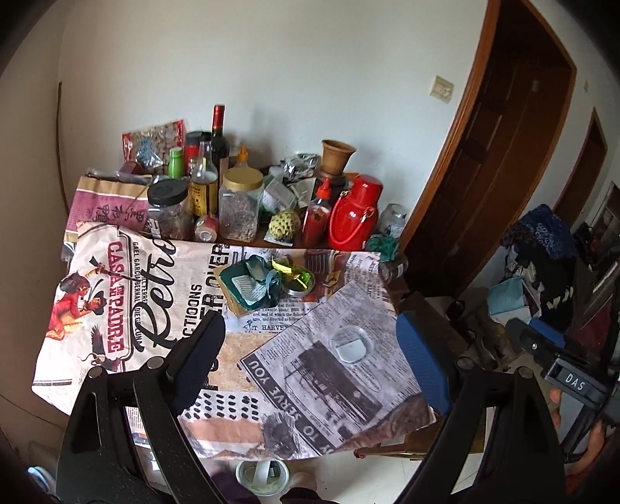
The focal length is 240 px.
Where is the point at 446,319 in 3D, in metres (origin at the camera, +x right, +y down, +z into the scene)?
(0.964, 0.491, 1.432)

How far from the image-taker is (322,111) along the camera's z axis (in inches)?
25.88

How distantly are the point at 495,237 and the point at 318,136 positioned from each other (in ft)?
4.436

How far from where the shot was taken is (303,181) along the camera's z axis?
2.367ft

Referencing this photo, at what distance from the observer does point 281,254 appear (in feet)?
1.807

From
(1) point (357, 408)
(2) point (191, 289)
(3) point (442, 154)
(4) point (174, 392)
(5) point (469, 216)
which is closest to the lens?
(4) point (174, 392)

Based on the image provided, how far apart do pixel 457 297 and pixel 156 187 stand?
195.0cm

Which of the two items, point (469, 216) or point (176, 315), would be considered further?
point (469, 216)

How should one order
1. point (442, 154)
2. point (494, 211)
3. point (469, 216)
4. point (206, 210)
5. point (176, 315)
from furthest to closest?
point (469, 216) → point (494, 211) → point (442, 154) → point (206, 210) → point (176, 315)

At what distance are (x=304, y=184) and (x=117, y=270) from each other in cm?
57.2

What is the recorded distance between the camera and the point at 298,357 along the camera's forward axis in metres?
0.373

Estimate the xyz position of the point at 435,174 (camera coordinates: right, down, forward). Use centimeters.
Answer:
(51.0, -30.4, 83.9)

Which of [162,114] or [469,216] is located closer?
[162,114]

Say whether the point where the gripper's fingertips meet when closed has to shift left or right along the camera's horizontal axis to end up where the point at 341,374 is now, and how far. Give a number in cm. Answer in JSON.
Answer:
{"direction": "right", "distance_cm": 5.3}

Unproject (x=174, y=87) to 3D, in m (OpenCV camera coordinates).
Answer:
(-0.413, -0.492, 0.510)

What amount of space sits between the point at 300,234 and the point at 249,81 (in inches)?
18.92

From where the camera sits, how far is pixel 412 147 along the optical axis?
0.768 meters

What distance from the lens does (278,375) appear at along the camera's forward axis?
0.342 meters

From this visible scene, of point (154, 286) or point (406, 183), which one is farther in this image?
point (406, 183)

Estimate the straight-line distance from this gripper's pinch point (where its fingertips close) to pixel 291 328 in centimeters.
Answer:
30.5

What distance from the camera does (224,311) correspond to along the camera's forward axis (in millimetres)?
407

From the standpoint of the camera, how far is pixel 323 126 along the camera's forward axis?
690 mm

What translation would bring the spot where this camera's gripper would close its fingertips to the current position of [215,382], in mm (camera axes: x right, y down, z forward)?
(-147, 171, 178)

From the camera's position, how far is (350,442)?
27.2 cm

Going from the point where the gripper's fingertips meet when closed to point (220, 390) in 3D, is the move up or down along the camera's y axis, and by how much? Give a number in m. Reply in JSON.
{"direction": "down", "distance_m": 0.181}

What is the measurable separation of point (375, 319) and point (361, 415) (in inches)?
8.00

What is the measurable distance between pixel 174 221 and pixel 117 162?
1.642 ft
